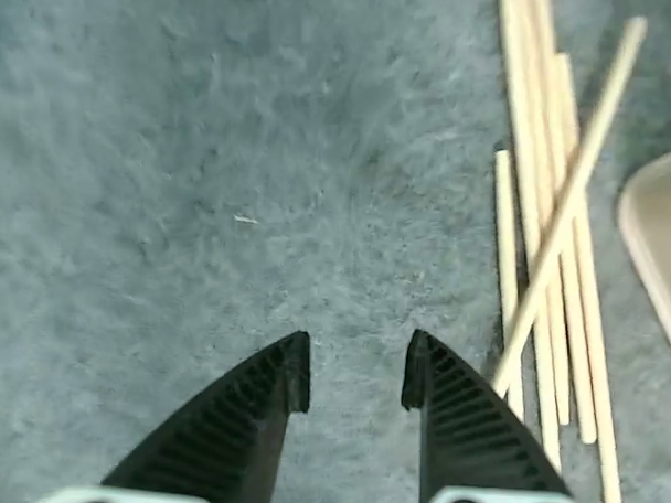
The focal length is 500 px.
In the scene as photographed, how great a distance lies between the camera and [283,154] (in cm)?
17.9

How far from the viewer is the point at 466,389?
105 millimetres

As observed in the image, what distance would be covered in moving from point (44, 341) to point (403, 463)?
140mm

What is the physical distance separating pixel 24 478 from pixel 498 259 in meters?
0.20

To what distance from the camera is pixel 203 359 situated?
0.18 meters

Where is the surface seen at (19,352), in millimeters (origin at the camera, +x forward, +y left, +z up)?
(184, 116, -37)

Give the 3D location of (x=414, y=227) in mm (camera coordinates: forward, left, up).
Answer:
(181, -29, 9)

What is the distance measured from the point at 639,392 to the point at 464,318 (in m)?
0.07

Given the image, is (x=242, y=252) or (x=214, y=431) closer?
(x=214, y=431)

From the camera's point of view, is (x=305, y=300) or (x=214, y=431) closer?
(x=214, y=431)

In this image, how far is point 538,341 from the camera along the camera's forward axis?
18.4 cm

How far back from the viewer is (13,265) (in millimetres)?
182

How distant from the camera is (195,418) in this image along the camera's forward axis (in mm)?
94

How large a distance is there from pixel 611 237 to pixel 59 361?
208 millimetres

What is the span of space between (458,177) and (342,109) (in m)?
0.05

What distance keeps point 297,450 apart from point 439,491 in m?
0.12

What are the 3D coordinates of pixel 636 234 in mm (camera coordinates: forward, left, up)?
(179, -109, 6)

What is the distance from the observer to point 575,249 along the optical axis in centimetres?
18.2

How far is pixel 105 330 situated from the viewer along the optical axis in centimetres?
18.4

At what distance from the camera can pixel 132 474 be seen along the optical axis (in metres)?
0.08
